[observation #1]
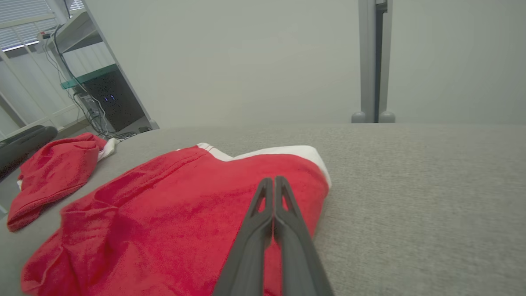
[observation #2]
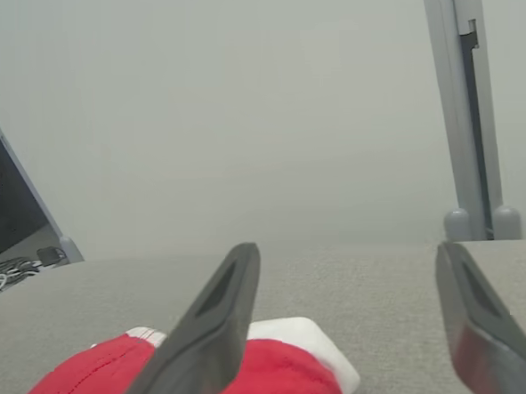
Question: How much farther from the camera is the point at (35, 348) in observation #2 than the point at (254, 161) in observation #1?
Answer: 8.9 inches.

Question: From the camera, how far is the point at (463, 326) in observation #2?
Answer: 3.1 inches.

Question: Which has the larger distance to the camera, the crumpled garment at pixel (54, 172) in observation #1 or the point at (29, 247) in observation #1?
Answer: The crumpled garment at pixel (54, 172) in observation #1.

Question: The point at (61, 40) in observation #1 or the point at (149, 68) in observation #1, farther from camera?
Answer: The point at (61, 40) in observation #1.

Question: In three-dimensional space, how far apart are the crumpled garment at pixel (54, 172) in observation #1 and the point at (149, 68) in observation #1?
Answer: 27.4 inches.

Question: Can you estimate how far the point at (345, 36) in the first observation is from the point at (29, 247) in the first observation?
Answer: 27.1 inches.

